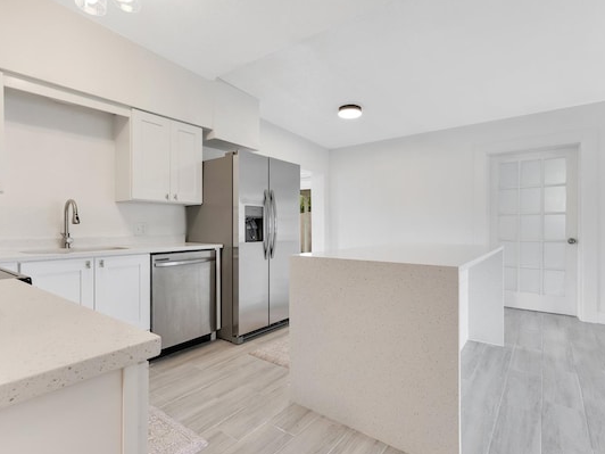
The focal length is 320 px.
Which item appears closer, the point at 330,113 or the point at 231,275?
the point at 231,275

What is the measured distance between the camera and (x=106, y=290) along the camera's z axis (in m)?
2.26

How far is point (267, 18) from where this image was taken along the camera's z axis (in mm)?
2304

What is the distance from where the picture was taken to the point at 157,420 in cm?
176

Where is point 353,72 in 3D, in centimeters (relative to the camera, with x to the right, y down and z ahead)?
(48, -147, 306)

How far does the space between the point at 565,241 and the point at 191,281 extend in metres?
4.33

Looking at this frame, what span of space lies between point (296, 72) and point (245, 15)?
0.90 meters

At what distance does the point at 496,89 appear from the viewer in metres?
3.35

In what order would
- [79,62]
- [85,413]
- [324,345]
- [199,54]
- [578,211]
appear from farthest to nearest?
[578,211]
[199,54]
[79,62]
[324,345]
[85,413]

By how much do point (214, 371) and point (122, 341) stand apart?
2.12m

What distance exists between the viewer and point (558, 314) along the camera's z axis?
12.8 ft

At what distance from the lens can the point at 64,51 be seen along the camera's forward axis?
7.46 feet

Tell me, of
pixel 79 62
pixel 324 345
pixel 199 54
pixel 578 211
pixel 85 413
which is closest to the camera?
pixel 85 413

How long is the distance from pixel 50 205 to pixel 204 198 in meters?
1.23

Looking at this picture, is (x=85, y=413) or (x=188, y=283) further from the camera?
(x=188, y=283)

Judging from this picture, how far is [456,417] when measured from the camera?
1401mm

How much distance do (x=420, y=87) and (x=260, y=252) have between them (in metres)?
2.36

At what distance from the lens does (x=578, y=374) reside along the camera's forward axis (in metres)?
2.31

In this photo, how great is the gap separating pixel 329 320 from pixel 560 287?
369 cm

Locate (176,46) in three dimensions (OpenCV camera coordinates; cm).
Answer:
(-105, -150, 267)

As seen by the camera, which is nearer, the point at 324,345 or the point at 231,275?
the point at 324,345

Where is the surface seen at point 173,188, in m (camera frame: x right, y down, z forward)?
(-1.20, -0.36, 2.98)

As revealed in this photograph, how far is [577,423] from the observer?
1.75 m
